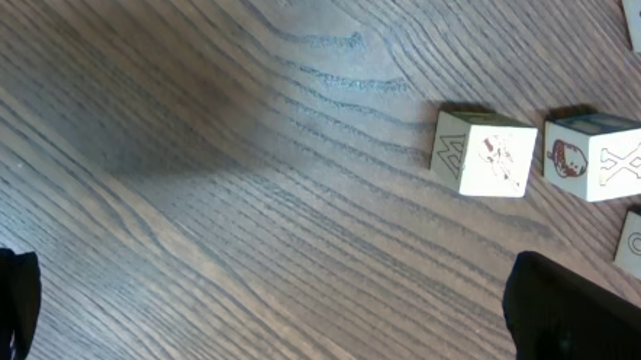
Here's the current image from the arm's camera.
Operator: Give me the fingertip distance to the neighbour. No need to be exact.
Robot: approx. 185 mm
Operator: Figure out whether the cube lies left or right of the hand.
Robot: right
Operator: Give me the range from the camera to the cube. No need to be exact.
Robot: approx. 196 mm
